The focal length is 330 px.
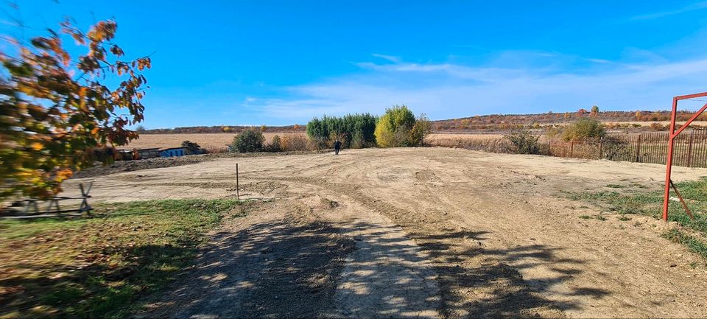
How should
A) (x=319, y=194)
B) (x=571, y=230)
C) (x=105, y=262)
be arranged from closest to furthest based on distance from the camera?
(x=105, y=262) < (x=571, y=230) < (x=319, y=194)

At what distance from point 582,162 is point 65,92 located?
77.3 ft

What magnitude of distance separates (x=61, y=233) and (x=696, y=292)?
10.3 meters

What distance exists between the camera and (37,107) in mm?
3428

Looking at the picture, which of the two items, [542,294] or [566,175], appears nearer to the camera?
[542,294]

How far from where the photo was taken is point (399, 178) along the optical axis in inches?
585

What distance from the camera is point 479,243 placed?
603 cm

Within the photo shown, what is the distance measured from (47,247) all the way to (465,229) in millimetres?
7514

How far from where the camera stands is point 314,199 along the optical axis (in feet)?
35.9

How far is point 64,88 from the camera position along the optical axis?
380 centimetres

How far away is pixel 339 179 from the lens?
15219 mm

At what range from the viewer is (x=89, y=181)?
53.3 ft

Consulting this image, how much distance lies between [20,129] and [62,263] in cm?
258

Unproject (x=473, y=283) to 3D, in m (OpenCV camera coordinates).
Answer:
(1.60, 1.64, 4.42)

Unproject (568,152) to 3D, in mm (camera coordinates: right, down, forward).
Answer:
(15754, -540, 24406)

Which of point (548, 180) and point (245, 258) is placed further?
point (548, 180)

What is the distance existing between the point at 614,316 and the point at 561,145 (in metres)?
25.3

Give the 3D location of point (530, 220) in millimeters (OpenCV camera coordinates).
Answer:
(4004, 1382, 7520)

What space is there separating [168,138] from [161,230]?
257 ft

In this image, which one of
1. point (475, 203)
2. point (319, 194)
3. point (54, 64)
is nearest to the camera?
point (54, 64)

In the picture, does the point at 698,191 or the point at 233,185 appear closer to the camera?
the point at 698,191

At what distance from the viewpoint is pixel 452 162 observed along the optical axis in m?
20.7

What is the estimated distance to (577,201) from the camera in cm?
931
